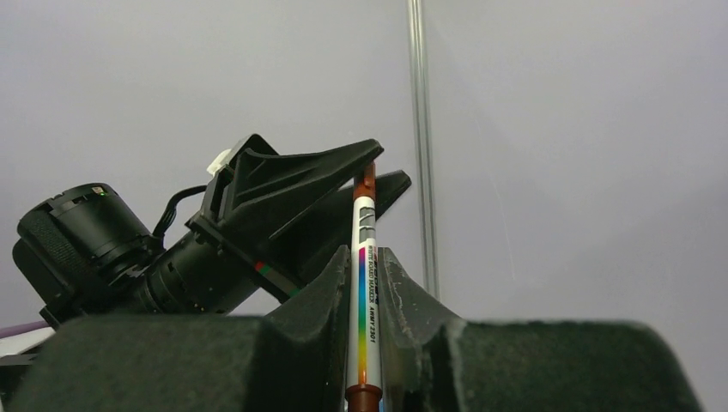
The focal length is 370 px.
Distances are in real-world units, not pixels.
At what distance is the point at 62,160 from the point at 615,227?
93.4cm

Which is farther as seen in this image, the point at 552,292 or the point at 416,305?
the point at 552,292

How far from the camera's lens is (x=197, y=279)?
21.6cm

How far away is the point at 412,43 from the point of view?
926 mm

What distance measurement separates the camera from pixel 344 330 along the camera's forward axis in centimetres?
9.9

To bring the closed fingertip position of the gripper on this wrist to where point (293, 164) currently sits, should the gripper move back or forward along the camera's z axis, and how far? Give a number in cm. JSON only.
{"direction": "forward", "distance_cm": 6.9}

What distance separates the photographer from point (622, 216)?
24.96 inches

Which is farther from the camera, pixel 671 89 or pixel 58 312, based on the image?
pixel 671 89

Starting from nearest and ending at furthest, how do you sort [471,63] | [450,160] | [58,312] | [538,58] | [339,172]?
1. [339,172]
2. [58,312]
3. [538,58]
4. [471,63]
5. [450,160]

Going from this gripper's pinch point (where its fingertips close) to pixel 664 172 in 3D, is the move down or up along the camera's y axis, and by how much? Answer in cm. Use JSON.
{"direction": "up", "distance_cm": 7.7}

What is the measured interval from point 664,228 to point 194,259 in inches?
27.12

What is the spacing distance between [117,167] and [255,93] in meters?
0.281

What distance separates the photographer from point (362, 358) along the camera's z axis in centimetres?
10.3

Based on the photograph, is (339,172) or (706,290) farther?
(706,290)

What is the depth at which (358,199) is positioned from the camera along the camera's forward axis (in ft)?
0.567

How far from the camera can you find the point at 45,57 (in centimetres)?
58.6

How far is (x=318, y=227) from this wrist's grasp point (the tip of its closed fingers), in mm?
71

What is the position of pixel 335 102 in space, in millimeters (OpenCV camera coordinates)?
(-72, -240, 828)

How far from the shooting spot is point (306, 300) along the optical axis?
90 millimetres

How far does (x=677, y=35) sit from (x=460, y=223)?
1.708ft

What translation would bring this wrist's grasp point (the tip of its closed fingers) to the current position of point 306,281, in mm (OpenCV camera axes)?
(-33, 21, 56)

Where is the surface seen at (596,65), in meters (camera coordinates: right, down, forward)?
(0.395, -0.250, 0.635)

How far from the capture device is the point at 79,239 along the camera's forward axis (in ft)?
0.731

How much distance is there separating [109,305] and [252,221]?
5.10 inches

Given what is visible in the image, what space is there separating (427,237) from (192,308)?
80.7 centimetres

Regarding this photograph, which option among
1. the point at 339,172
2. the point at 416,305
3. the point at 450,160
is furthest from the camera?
the point at 450,160

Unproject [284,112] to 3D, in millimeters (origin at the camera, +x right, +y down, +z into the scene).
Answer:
(-172, -202, 768)
